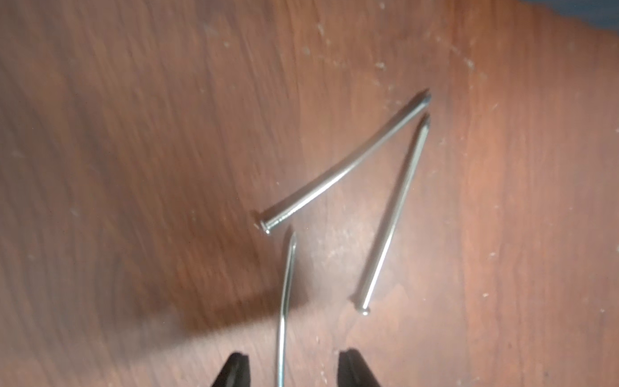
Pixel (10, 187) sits 3 in from the camera.
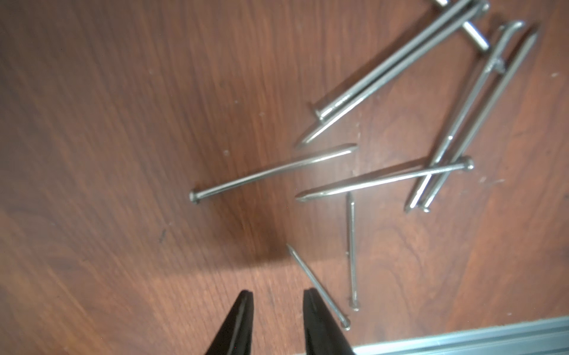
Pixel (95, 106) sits 3 in from the camera.
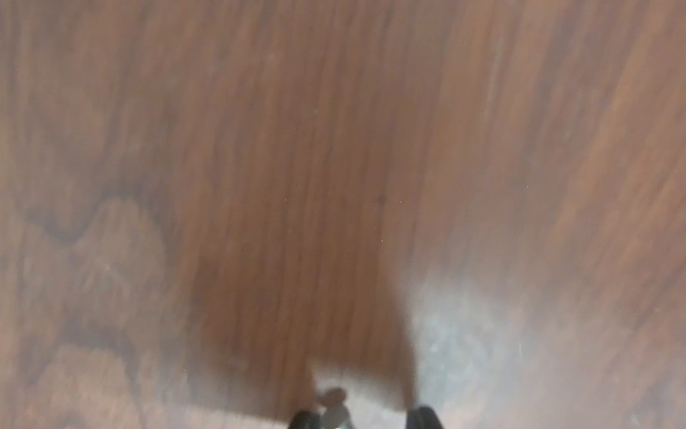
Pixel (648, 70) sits 3 in from the camera.
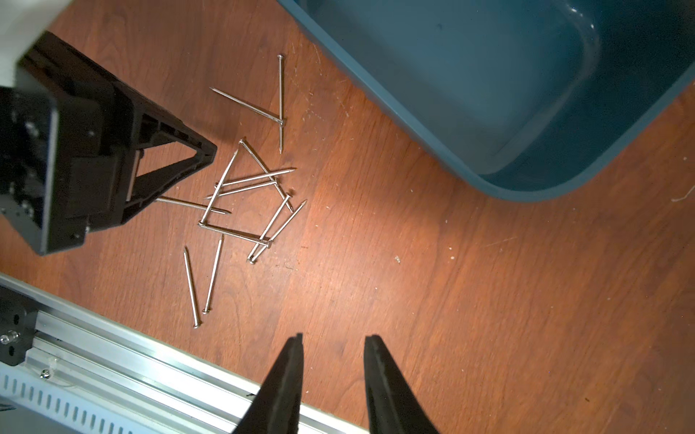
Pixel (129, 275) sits 9 in from the camera.
